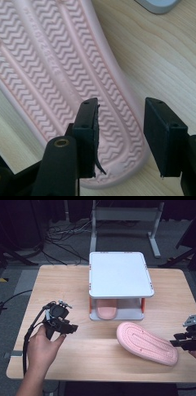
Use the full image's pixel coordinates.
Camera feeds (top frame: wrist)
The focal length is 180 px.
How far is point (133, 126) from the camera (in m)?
0.157
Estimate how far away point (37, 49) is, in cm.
14.6
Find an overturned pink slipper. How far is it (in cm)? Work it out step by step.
Pixel: (51, 83)
Edges: (11, 102), (111, 52)
Size in the image = √((111 - 11)² + (102 - 52)²) = 112 px
True size ≈ 9.4 cm
Depth = focal length × true size / size in the image = 180 × 9.4 / 112 = 15.1 cm
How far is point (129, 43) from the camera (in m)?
0.228
